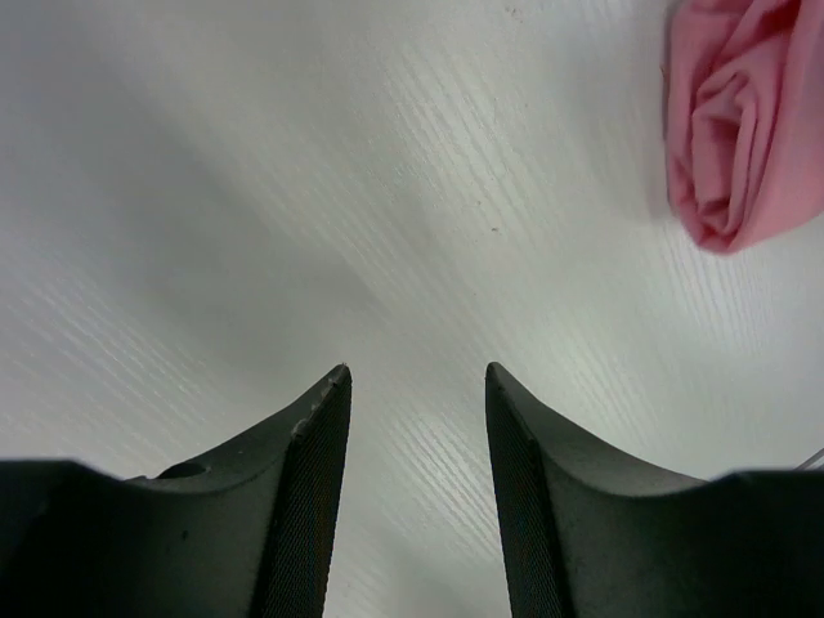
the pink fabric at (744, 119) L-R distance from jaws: right: 11.4 centimeters
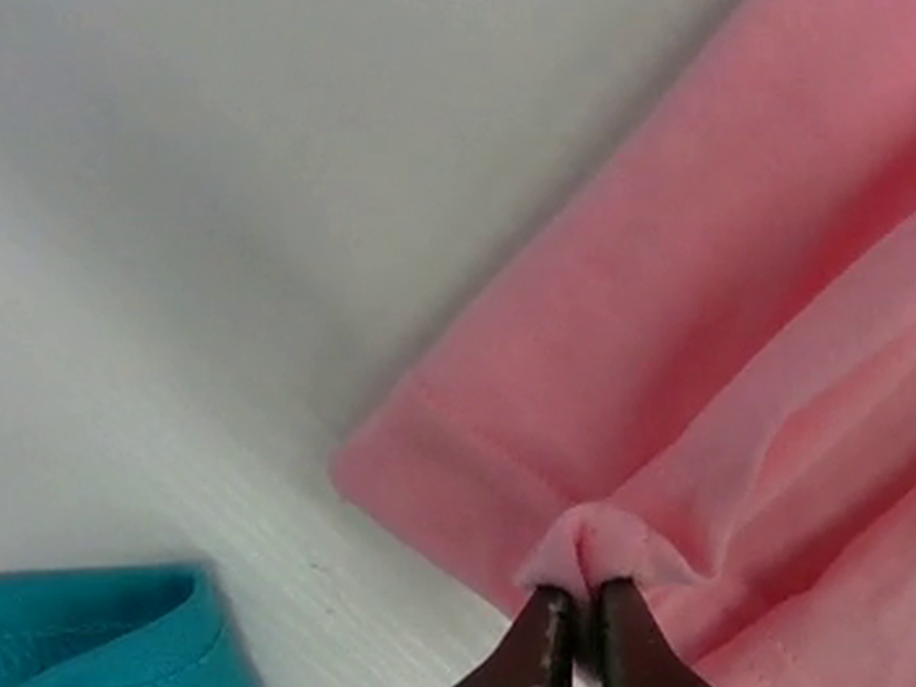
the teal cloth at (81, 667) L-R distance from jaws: left: 8.3 centimeters
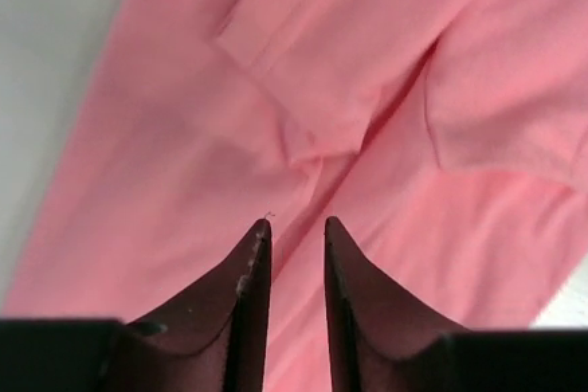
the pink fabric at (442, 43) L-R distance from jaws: right: 5.1 centimeters
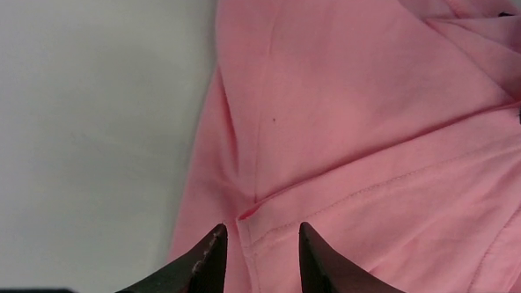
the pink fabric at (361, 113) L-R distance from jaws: right: 4.8 centimeters
